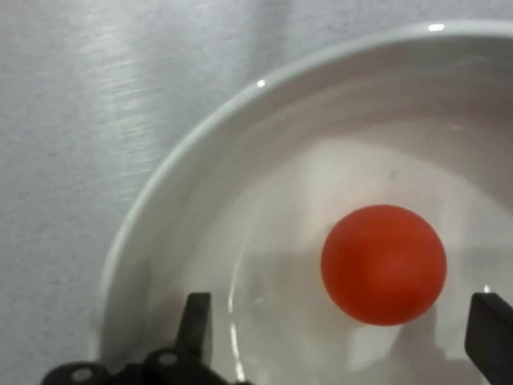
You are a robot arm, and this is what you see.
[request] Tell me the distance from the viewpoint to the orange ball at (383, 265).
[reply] 6.2 in
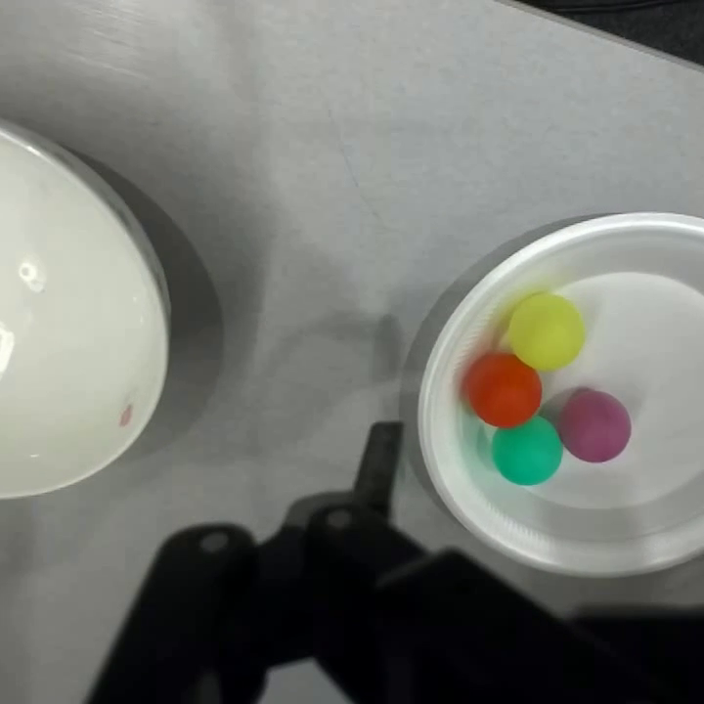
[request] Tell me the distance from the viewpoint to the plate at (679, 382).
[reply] 16.3 in
